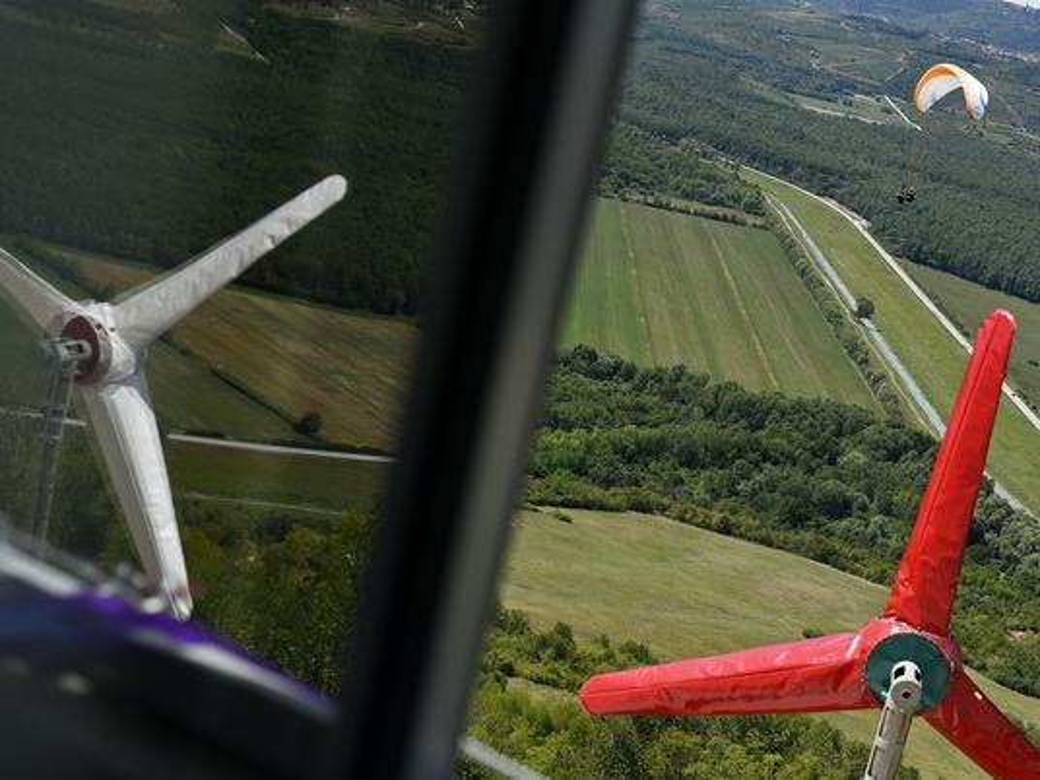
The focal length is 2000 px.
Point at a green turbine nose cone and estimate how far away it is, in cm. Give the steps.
Position in the image: (914, 654)
Opposite edges: (868, 656), (947, 678)
Size in pixels = sqrt((947 - 868)^2 + (678 - 656)^2) = 82 px
True size: about 9.8 cm
Distance = focal length * true size / size in pixels = 2000 * 9.8 / 82 = 239.0 cm
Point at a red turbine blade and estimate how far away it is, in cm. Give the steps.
Position in the image: (951, 489)
Opposite edges: (916, 625), (1002, 311)
Size in pixels = sqrt((1002 - 916)^2 + (625 - 311)^2) = 326 px
True size: about 41.0 cm
Distance = focal length * true size / size in pixels = 2000 * 41.0 / 326 = 251.5 cm
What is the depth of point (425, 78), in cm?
110.4
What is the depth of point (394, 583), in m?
1.09
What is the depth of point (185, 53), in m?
1.19
